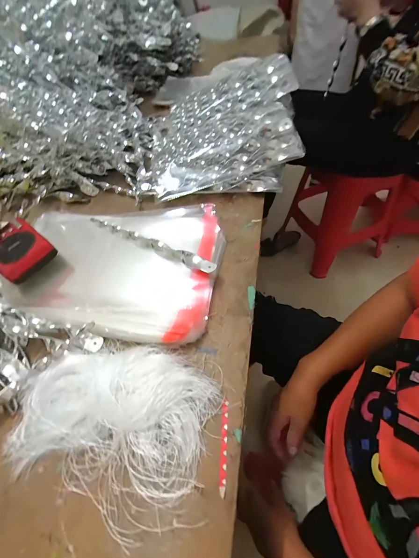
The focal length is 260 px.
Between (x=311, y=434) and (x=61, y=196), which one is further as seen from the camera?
(x=61, y=196)

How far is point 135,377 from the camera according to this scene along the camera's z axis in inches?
13.43

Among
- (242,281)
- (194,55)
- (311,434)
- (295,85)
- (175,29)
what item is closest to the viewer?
(242,281)

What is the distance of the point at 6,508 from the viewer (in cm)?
29.1

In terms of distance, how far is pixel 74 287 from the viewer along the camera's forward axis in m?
0.441

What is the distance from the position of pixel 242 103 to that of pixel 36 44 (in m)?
0.516

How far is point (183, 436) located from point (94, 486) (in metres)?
0.108

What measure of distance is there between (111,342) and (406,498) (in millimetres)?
375

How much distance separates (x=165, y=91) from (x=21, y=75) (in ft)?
1.727

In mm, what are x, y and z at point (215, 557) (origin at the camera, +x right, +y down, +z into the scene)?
(6, 263, 248)

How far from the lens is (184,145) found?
0.591 m

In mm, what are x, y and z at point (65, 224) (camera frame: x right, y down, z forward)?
(-292, -112, 535)

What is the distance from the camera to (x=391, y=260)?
1.450 metres

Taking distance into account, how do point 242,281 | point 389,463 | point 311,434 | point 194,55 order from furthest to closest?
1. point 194,55
2. point 311,434
3. point 242,281
4. point 389,463

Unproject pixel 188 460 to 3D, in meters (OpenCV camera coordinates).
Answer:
(-0.023, 0.201, 0.292)

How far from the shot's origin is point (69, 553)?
10.31 inches

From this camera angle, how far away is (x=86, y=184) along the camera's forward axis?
0.623 m

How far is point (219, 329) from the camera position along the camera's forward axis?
384 mm

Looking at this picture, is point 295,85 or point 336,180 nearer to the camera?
point 295,85

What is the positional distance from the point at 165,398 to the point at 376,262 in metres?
1.515

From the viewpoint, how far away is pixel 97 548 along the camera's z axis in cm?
26.2

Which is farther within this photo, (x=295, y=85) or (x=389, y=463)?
(x=295, y=85)

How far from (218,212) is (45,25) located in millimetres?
619
